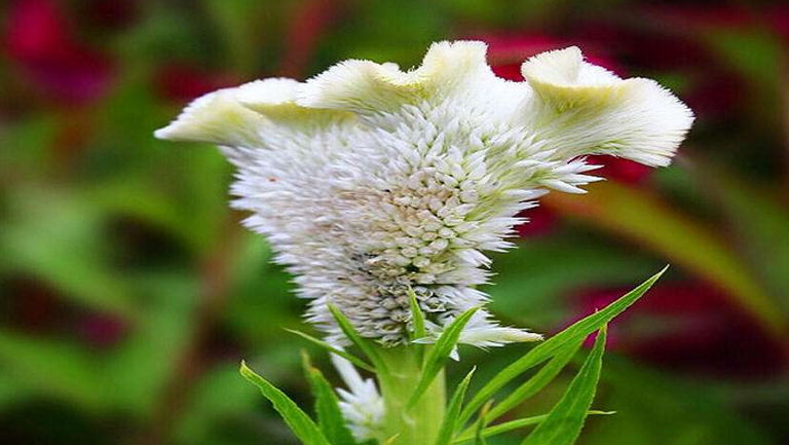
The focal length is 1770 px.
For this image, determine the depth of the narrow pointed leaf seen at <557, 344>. 310mm
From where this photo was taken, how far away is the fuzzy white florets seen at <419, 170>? 310mm
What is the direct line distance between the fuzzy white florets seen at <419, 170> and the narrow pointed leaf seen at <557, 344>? 39mm
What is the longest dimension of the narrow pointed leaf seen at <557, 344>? 45mm
